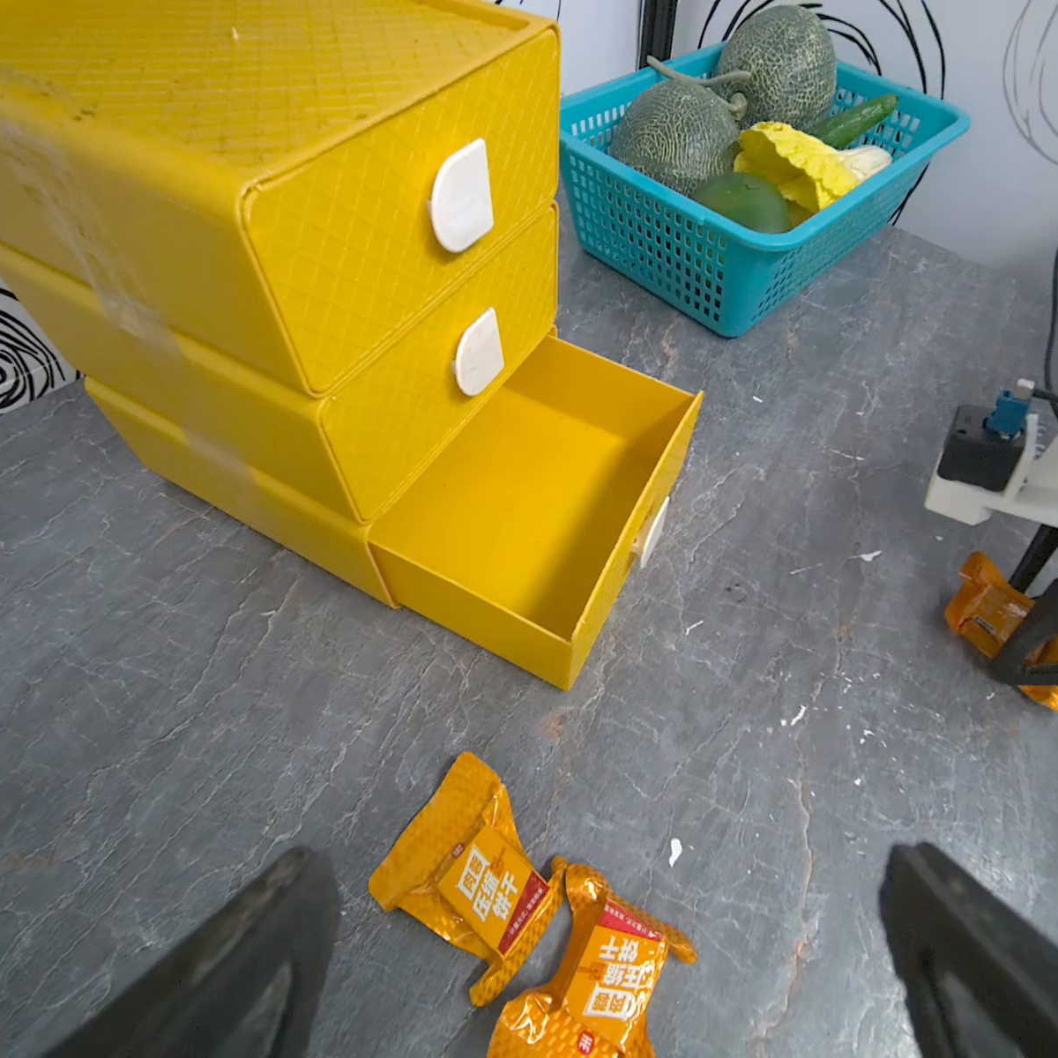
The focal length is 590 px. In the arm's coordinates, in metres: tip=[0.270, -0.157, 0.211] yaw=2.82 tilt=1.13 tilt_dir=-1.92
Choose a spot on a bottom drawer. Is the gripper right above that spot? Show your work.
Bottom drawer: at (509, 545)
Where the gripper would land: (577, 962)
Gap right in the image: about -0.048 m
Gap up in the image: about 0.205 m
Image right, in the arm's axes = (cos(yaw), sin(yaw)) = (cos(2.82), sin(2.82)) = (-0.949, 0.316)
Image up, in the arm's axes = (-sin(yaw), cos(yaw)) = (-0.316, -0.949)
Move = gap right * image right + gap up * image up = -0.048 * (-0.949, 0.316) + 0.205 * (-0.316, -0.949) = (-0.019, -0.210) m
New position = tip + move = (0.270, -0.157) + (-0.019, -0.210) = (0.251, -0.367) m
Distance to move = sqrt((-0.019)^2 + (-0.210)^2) = 0.211 m
Lined up (within 0.02 m)? 0.211 >= 0.02, so no
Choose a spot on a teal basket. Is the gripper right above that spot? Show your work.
Teal basket: at (726, 270)
Where the gripper would land: (577, 962)
Gap right in the image: about 0.101 m
Gap up in the image: about 0.406 m
Image right, in the arm's axes = (cos(yaw), sin(yaw)) = (cos(2.82), sin(2.82)) = (-0.949, 0.316)
Image up, in the arm's axes = (-sin(yaw), cos(yaw)) = (-0.316, -0.949)
Move = gap right * image right + gap up * image up = 0.101 * (-0.949, 0.316) + 0.406 * (-0.316, -0.949) = (-0.224, -0.353) m
New position = tip + move = (0.270, -0.157) + (-0.224, -0.353) = (0.046, -0.510) m
Distance to move = sqrt((-0.224)^2 + (-0.353)^2) = 0.418 m
Lined up (within 0.02 m)? 0.418 >= 0.02, so no
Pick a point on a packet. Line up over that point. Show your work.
Packet: at (456, 875)
Where the gripper would land: (577, 962)
Gap right in the image: about -0.053 m
Gap up in the image: about 0.030 m
Image right, in the arm's axes = (cos(yaw), sin(yaw)) = (cos(2.82), sin(2.82)) = (-0.949, 0.316)
Image up, in the arm's axes = (-sin(yaw), cos(yaw)) = (-0.316, -0.949)
Move = gap right * image right + gap up * image up = -0.053 * (-0.949, 0.316) + 0.030 * (-0.316, -0.949) = (0.041, -0.045) m
New position = tip + move = (0.270, -0.157) + (0.041, -0.045) = (0.311, -0.202) m
Distance to move = sqrt(0.041^2 + (-0.045)^2) = 0.061 m
Lined up before moving (within 0.02 m)? 0.061 >= 0.02, so no
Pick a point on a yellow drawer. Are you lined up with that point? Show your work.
Yellow drawer: at (203, 152)
Where the gripper would land: (577, 962)
Gap right in the image: about -0.124 m
Gap up in the image: about 0.178 m
Image right, in the arm's axes = (cos(yaw), sin(yaw)) = (cos(2.82), sin(2.82)) = (-0.949, 0.316)
Image up, in the arm's axes = (-sin(yaw), cos(yaw)) = (-0.316, -0.949)
Move = gap right * image right + gap up * image up = -0.124 * (-0.949, 0.316) + 0.178 * (-0.316, -0.949) = (0.061, -0.208) m
New position = tip + move = (0.270, -0.157) + (0.061, -0.208) = (0.331, -0.365) m
Distance to move = sqrt(0.061^2 + (-0.208)^2) = 0.217 m
Lined up (within 0.02 m)? 0.217 >= 0.02, so no
